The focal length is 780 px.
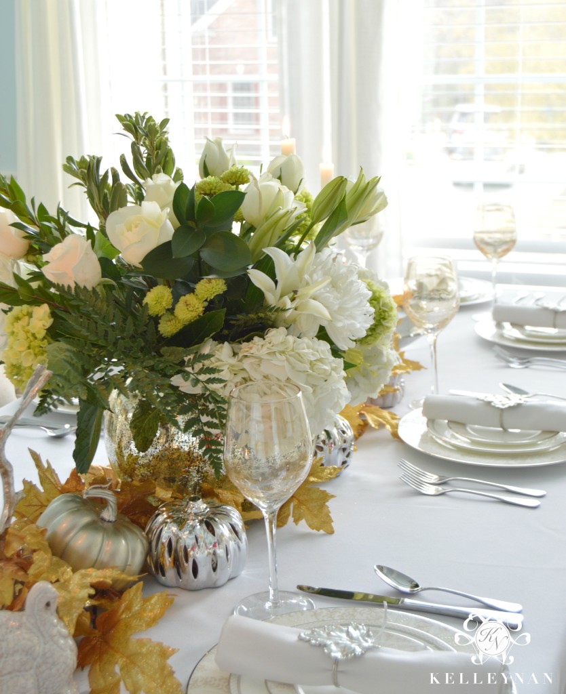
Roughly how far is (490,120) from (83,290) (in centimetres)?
277

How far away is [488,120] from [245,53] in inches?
43.3

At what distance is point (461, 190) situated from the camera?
3.33 m

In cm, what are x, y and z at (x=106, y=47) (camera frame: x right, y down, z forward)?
(-78, -133, 347)

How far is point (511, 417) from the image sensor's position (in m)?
1.14

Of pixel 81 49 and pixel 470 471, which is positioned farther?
pixel 81 49

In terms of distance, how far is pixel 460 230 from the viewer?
3.40 metres

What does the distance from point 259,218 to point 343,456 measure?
1.21 feet

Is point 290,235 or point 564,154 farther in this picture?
point 564,154

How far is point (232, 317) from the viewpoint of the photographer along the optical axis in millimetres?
850

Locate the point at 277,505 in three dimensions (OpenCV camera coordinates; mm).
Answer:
(-5, 150, 744)

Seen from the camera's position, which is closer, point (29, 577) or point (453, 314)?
point (29, 577)

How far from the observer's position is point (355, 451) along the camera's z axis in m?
1.15

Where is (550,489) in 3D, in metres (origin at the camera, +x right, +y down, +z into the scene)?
(0.34, 0.18, 1.01)

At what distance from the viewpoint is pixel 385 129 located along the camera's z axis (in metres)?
3.09

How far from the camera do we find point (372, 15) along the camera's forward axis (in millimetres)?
2953

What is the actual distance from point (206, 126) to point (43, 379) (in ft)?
10.1

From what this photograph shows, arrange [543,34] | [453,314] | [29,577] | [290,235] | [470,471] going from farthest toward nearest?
[543,34], [453,314], [470,471], [290,235], [29,577]

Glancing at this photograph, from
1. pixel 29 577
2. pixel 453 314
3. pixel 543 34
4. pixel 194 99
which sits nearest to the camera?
pixel 29 577

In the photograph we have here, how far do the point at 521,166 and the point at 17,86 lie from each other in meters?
2.24

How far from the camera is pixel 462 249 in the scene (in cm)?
341

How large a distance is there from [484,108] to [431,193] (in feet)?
1.34

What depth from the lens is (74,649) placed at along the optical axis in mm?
641
